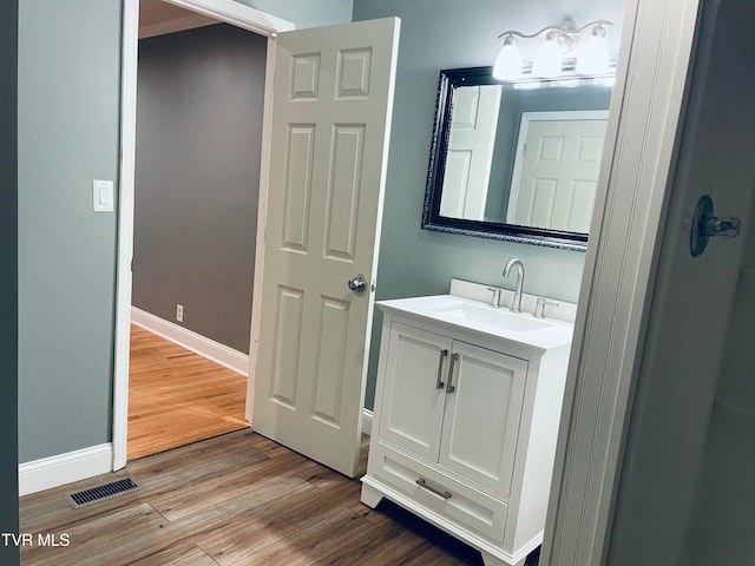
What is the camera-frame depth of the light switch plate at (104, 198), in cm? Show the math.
Opposite edges: (103, 180), (103, 212)
Actual size across the view ≈ 12.9 cm
Size in pixels = 212 − 180 = 32 px
Focal length ≈ 560 px
Distance from the camera = focal length × actual size / size in pixels = 560 × 12.9 / 32 = 225.8 cm
